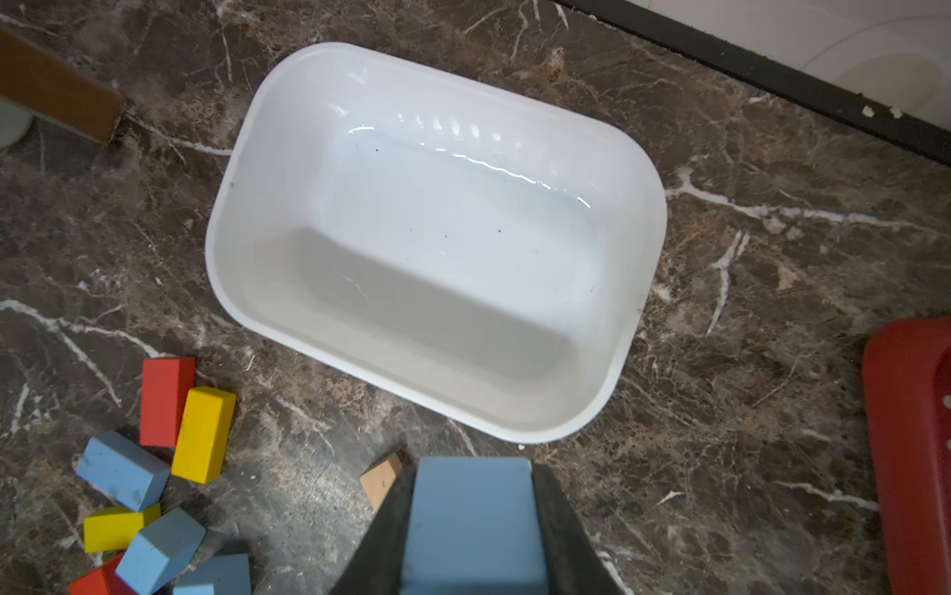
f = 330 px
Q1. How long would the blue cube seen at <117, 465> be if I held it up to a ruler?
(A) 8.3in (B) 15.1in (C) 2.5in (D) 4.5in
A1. C

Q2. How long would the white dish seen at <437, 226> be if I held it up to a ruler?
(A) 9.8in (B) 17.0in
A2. A

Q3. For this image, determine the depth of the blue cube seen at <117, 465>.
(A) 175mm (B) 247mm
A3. B

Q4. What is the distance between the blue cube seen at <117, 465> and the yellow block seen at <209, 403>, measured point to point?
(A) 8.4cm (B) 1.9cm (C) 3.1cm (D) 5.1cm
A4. A

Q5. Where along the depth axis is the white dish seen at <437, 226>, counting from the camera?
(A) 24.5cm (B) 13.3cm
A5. A

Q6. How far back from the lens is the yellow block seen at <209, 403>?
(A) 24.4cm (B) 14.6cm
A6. A

